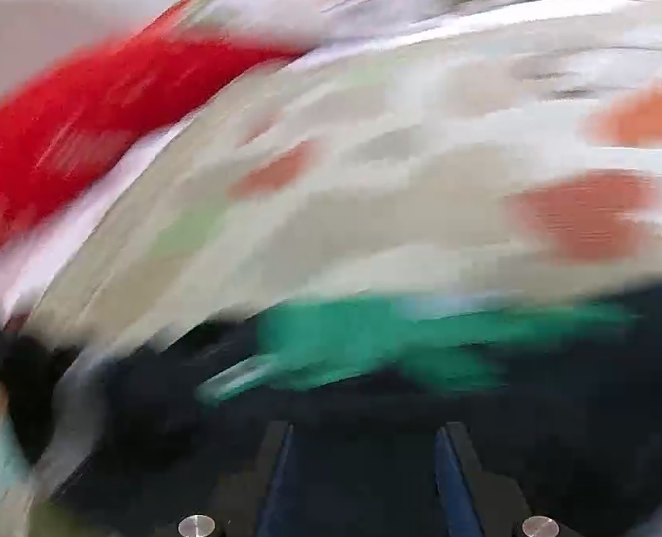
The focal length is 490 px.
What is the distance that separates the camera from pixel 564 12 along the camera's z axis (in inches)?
20.28

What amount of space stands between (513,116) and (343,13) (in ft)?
1.44

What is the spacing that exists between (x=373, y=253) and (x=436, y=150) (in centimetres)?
11.9

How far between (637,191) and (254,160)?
1.267 ft

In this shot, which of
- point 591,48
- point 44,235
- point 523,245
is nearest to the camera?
point 523,245

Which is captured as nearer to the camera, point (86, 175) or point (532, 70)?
point (532, 70)

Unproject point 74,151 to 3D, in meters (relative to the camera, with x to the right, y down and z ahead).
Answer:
(-0.452, -0.212, 0.755)

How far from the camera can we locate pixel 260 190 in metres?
0.45

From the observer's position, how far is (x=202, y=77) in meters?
0.78

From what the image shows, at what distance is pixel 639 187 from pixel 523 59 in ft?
0.81

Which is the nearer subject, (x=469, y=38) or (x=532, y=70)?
(x=532, y=70)

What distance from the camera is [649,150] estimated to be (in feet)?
0.85

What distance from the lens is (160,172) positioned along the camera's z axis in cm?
63.0

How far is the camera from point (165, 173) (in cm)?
62.1

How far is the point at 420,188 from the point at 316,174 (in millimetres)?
121

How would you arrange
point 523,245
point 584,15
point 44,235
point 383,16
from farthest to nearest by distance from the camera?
point 44,235 > point 383,16 > point 584,15 > point 523,245

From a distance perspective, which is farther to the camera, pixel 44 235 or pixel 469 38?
pixel 44 235

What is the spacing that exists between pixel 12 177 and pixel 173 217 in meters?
0.48

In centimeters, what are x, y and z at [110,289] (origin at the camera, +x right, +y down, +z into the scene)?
(-22.1, 1.7, 45.1)

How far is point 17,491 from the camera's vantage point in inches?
11.21

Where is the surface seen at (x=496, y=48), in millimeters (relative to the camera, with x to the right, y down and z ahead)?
(180, -250, 484)

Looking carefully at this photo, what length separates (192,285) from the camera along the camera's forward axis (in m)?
0.38

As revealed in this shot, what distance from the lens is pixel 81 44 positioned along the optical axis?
5.298ft
